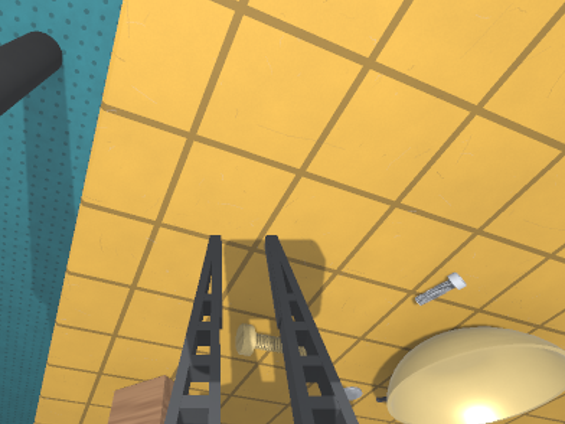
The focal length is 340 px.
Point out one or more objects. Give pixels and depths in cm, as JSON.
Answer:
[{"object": "block", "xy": [139, 421], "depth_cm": 25.4}, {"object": "bolt", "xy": [258, 341], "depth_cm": 23.8}, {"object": "bowl", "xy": [477, 378], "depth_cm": 32.0}, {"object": "coin", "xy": [352, 392], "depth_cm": 32.6}]

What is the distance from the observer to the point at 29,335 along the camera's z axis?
4.040 feet

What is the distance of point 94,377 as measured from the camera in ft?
0.863

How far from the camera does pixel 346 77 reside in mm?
142

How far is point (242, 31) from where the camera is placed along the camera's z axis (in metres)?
0.122

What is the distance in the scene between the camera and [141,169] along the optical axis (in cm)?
15.1

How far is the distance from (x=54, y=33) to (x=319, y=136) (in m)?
0.750

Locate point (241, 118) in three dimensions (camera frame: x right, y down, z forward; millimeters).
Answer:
(-19, -41, 145)

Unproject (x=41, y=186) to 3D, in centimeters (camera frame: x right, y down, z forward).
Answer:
(-66.9, -6.9, 82.7)

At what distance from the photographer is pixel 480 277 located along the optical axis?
24.6 cm

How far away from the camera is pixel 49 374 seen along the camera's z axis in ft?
0.828

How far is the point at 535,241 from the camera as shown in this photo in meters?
0.230
